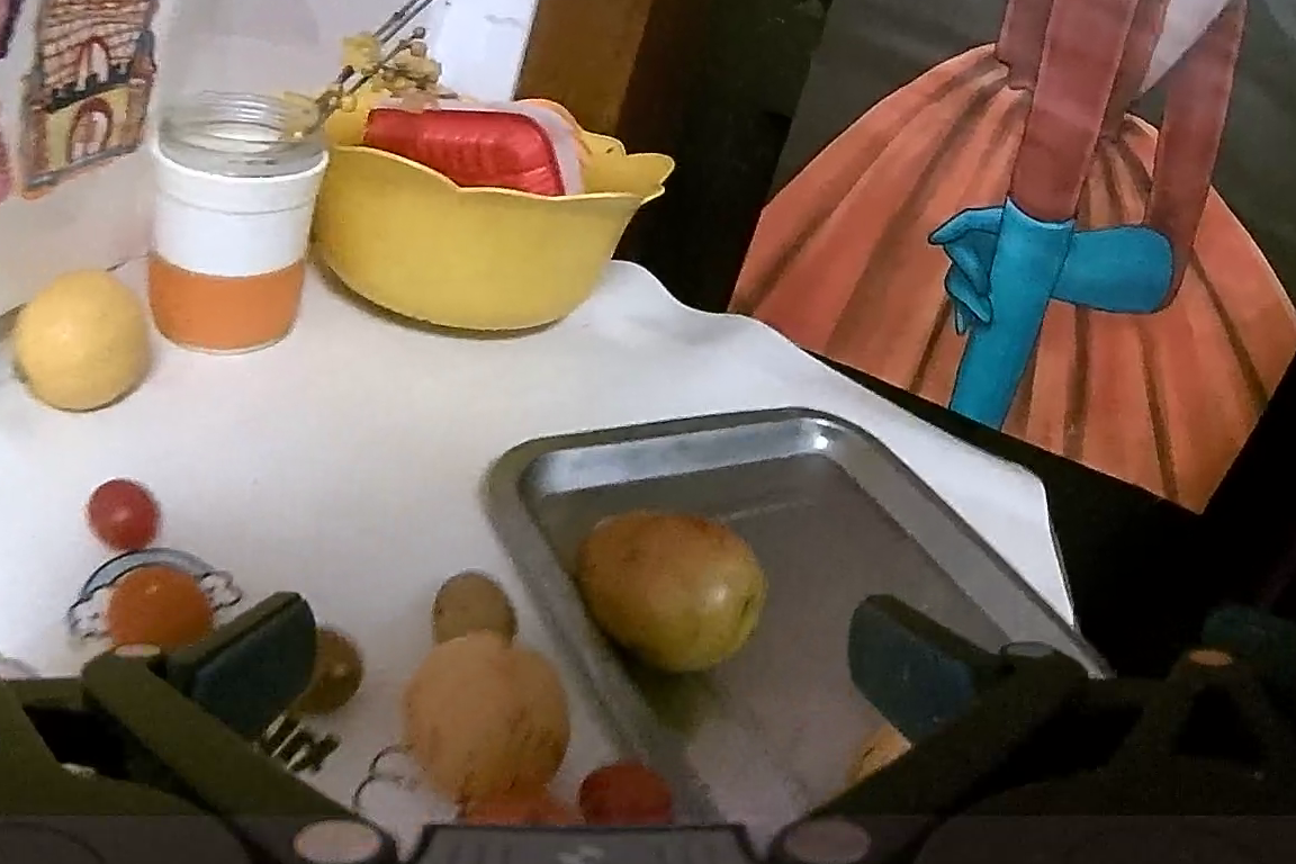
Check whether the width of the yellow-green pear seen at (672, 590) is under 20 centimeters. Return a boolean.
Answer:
true
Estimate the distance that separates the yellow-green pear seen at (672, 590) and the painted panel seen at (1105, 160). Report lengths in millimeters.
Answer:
654
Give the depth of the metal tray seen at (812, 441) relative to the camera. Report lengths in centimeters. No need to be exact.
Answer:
41
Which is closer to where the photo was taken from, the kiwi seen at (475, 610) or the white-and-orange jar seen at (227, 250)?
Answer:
kiwi
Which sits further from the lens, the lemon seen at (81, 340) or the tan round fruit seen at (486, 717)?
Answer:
lemon
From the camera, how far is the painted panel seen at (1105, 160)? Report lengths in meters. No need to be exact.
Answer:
0.63
